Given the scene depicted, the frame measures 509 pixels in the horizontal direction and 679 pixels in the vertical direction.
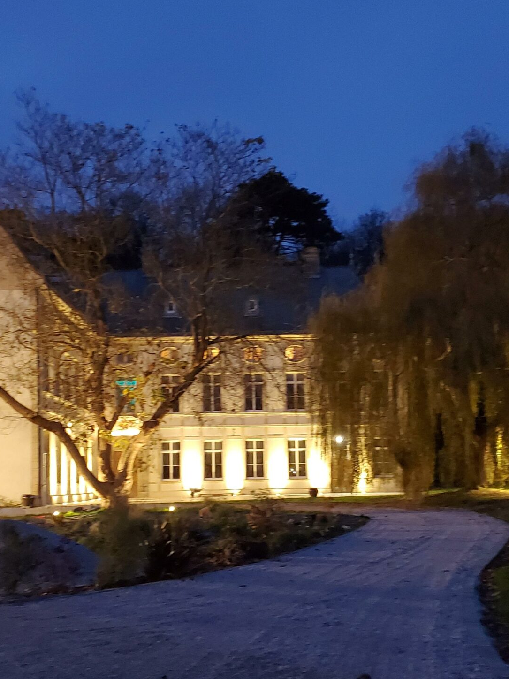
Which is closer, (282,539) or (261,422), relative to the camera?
(282,539)

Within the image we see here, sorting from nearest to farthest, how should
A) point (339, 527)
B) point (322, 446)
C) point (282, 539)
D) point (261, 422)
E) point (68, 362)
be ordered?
point (282, 539) < point (339, 527) < point (68, 362) < point (322, 446) < point (261, 422)

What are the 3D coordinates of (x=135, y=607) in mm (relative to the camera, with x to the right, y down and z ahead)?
(-1271, 2864, 11078)

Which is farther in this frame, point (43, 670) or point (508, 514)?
point (508, 514)

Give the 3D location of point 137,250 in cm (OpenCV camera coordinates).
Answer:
(-337, -254, 3033)

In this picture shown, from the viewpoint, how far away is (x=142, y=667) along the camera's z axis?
7.85 meters

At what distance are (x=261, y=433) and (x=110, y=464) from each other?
18.6 metres

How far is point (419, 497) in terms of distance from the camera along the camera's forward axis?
90.1ft

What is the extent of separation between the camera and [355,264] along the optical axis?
179 feet

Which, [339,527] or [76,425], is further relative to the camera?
[76,425]

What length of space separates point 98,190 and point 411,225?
363 inches

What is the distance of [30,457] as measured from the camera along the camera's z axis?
32865mm

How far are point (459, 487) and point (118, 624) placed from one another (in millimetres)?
18998

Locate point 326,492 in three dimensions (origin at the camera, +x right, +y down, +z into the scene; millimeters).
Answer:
(2710, 5779, 39629)

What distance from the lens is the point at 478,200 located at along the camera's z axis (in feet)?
93.1

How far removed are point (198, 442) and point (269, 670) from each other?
3471cm

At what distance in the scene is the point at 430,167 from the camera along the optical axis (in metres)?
29.0

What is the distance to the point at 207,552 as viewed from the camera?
15.2 meters

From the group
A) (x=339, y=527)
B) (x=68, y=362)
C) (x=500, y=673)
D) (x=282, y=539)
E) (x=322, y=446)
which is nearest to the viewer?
(x=500, y=673)

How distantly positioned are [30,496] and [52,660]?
24.7 meters

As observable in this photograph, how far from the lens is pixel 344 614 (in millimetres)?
10307

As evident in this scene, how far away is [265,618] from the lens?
10111 millimetres

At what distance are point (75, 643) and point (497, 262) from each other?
68.7ft
